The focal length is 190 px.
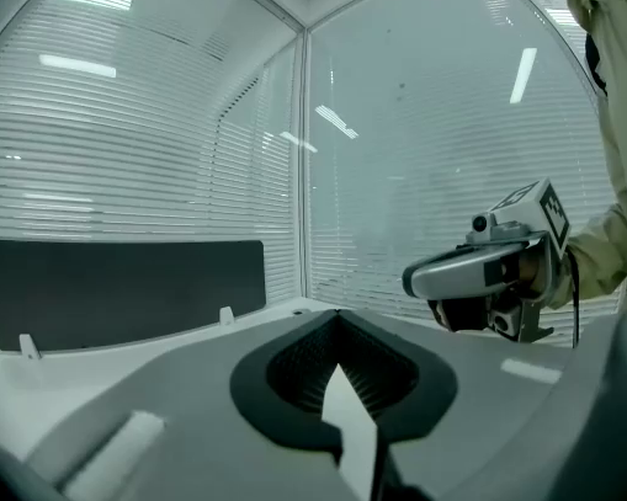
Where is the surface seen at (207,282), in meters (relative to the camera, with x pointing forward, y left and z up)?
(0.508, 0.300, -0.095)

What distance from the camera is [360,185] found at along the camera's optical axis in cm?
61.8

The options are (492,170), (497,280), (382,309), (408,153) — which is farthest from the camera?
(382,309)

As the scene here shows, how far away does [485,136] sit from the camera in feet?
1.08

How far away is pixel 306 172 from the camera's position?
77.1 centimetres

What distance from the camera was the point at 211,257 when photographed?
514 millimetres

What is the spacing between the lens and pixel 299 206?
0.79 meters

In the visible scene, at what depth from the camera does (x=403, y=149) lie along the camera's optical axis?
1.635 feet

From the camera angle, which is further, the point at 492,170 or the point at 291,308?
the point at 291,308

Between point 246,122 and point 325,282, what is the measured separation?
0.70m

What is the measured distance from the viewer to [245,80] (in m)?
0.55

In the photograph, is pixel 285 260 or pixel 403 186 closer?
pixel 403 186

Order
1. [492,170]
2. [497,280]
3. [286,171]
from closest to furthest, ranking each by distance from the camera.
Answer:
[497,280], [492,170], [286,171]

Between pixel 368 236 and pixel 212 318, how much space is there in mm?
555

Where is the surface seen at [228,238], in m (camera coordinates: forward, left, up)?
(0.589, 0.276, 0.035)

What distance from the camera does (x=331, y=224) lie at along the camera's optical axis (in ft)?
2.35

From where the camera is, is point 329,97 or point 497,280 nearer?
point 497,280

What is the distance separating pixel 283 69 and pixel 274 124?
354 millimetres

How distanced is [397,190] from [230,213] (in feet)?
1.80

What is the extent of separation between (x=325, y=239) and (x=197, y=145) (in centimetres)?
55.9

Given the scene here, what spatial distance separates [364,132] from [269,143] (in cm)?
37.7

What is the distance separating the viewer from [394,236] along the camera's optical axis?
562 mm

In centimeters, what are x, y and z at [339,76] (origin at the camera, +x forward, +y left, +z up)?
(60.4, -8.9, 76.2)
